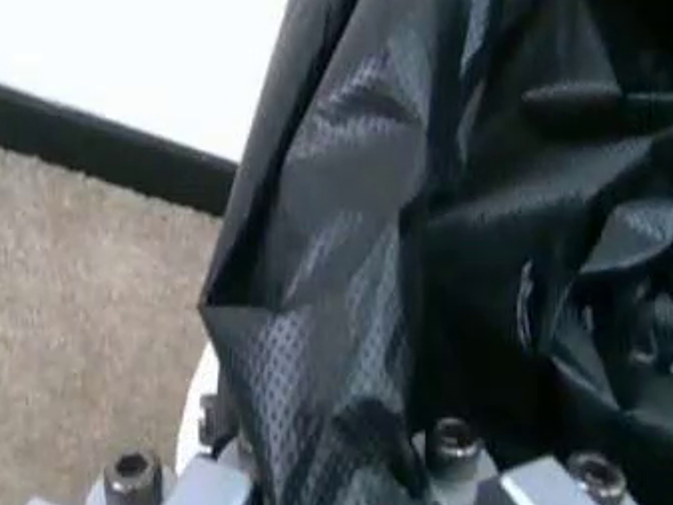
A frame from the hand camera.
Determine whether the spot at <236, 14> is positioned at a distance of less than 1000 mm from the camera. yes
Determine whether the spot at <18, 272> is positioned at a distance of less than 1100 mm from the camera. yes
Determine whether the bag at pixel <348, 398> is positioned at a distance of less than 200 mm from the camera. yes
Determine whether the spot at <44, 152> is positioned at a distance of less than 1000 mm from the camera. yes
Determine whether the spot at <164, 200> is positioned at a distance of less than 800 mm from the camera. yes
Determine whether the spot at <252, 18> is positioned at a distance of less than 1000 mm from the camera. yes
